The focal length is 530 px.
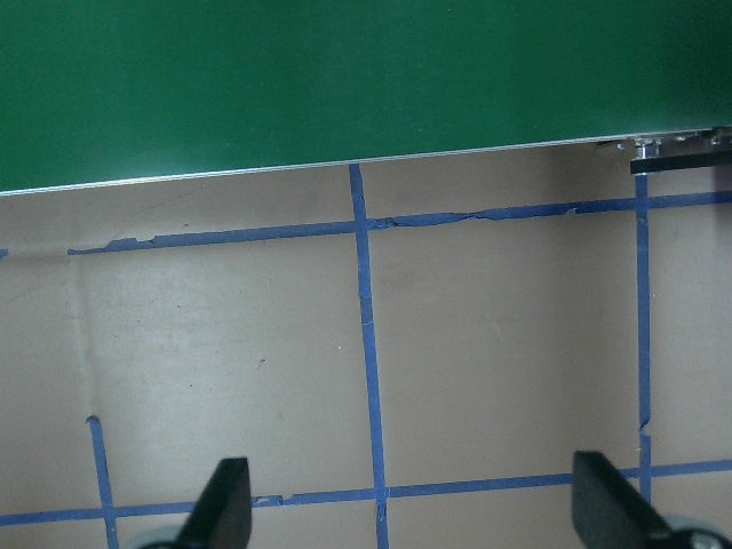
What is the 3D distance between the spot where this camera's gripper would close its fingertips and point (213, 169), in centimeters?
27.2

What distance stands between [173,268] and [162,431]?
146mm

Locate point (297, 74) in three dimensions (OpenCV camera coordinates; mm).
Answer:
(-48, -136, 362)

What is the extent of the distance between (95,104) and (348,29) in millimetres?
180

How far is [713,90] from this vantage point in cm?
36.4

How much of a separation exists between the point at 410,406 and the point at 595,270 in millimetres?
197

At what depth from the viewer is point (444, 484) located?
1.555ft

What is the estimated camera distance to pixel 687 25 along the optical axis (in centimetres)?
36.0

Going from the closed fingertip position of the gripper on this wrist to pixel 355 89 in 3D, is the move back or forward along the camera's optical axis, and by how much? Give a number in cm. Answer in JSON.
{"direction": "forward", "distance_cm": 20.3}

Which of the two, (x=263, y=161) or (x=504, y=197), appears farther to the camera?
(x=504, y=197)

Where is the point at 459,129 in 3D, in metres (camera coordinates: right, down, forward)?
(0.062, -0.100, 0.366)

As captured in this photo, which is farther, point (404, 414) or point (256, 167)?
point (404, 414)

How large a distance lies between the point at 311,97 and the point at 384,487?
334mm

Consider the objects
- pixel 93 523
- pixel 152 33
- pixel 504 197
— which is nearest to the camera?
pixel 152 33

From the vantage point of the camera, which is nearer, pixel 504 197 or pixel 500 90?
pixel 500 90

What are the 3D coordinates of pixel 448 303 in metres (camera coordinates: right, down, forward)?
(0.069, 0.025, 0.454)

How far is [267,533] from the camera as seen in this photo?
1.572 feet

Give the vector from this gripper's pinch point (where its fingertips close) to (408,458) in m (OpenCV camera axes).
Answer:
(0.024, 0.105, 0.311)

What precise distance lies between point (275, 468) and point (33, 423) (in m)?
0.216

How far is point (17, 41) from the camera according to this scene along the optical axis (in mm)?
358

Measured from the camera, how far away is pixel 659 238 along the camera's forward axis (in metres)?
0.448

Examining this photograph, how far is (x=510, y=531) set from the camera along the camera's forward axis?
0.479 metres

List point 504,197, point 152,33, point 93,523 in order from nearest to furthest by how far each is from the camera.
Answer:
point 152,33 → point 504,197 → point 93,523

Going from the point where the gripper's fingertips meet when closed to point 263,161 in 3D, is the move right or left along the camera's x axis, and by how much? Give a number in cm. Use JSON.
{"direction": "left", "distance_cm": 8.4}

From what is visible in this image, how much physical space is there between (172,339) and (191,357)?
0.023 meters

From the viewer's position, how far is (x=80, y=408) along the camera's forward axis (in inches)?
18.29

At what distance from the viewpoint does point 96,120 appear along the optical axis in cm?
36.4
